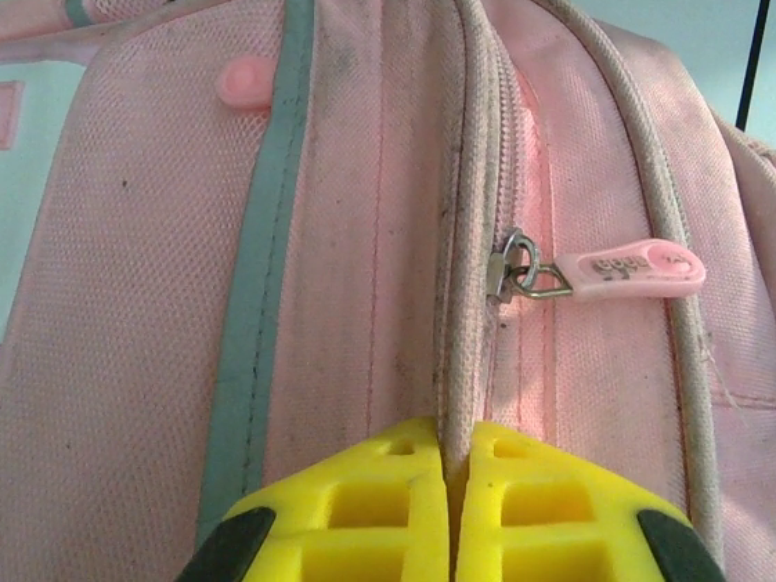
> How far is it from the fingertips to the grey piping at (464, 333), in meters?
About 0.023 meters straight-line.
